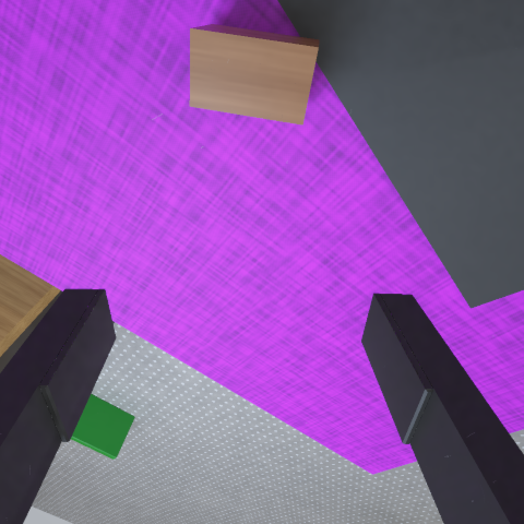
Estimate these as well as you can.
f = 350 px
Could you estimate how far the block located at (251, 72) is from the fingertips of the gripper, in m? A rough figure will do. 0.13 metres
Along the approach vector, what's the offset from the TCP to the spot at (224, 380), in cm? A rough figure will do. 19 centimetres
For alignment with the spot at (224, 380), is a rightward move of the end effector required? no
